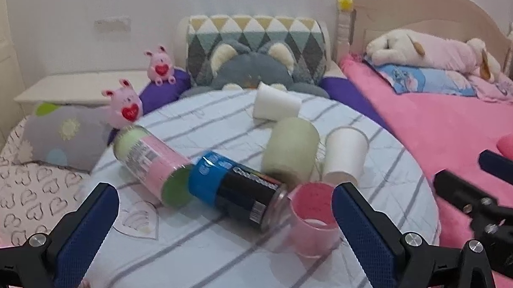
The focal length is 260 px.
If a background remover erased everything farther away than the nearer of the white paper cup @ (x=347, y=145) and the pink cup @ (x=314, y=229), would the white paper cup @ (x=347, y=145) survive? no
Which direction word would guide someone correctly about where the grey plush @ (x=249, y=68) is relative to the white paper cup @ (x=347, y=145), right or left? left
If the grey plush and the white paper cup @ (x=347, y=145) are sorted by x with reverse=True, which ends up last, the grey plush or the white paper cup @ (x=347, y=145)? the grey plush
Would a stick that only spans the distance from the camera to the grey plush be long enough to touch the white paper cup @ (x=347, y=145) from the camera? yes
